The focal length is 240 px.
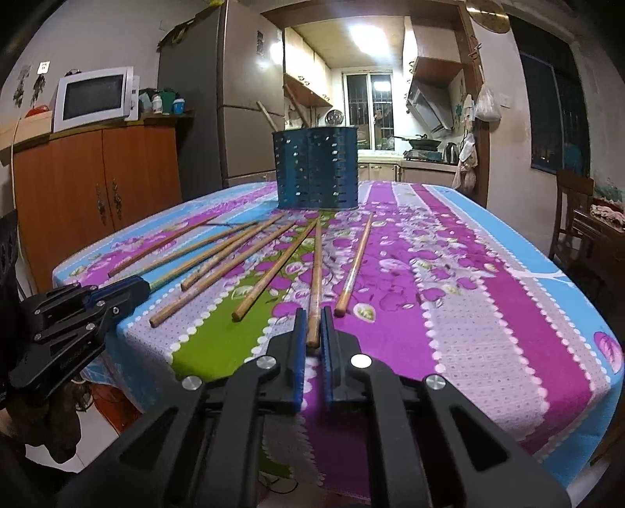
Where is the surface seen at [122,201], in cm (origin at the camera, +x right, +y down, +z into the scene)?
(-77.4, -23.0, 72.0)

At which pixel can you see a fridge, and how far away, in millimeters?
(219, 102), 864 millimeters

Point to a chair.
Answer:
[574,211]

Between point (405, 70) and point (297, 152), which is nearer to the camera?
point (297, 152)

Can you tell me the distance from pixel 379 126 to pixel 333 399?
12.866 feet

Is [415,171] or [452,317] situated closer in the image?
[452,317]

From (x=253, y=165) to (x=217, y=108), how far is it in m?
0.360

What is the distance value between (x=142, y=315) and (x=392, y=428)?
0.595ft

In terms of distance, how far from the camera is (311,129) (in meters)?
0.340

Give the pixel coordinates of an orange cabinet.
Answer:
(97, 187)

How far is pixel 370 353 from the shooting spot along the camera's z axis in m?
0.115

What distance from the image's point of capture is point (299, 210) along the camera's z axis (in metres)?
0.401

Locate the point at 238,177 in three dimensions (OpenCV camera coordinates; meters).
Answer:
(-0.359, -0.388, 1.059)

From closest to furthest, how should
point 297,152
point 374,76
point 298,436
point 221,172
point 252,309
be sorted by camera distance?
1. point 298,436
2. point 252,309
3. point 297,152
4. point 221,172
5. point 374,76

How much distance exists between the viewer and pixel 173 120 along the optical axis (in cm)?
86.7

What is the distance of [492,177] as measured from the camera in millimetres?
1143

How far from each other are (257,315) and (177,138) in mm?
1330

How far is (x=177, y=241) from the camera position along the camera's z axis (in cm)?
29.9

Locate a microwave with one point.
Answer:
(93,97)

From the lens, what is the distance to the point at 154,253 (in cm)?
26.7

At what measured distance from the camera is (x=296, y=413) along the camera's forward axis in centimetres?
6.6
